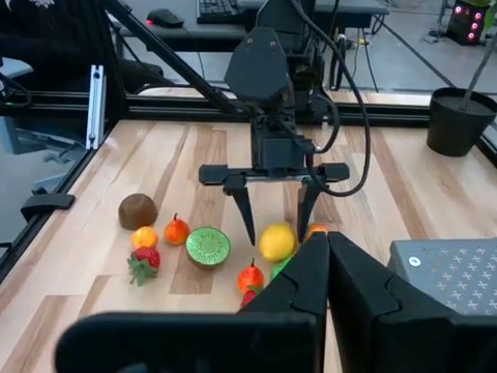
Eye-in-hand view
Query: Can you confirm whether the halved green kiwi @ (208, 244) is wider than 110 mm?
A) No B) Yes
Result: A
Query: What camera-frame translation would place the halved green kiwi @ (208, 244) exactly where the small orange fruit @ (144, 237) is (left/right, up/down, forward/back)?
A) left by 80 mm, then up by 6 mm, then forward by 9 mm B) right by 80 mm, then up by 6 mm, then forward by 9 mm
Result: A
